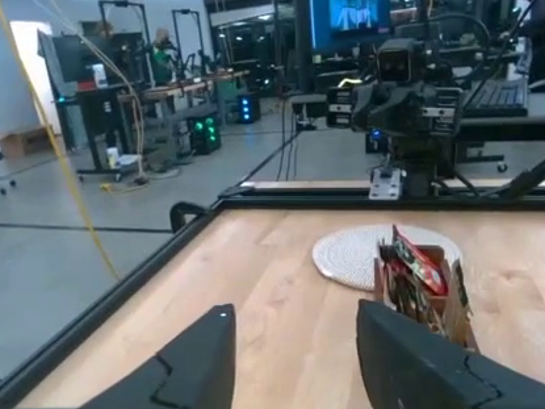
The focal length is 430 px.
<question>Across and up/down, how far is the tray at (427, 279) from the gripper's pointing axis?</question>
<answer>Right: 15.4 cm; down: 11.8 cm.</answer>
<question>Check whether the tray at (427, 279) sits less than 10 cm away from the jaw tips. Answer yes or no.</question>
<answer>No.</answer>
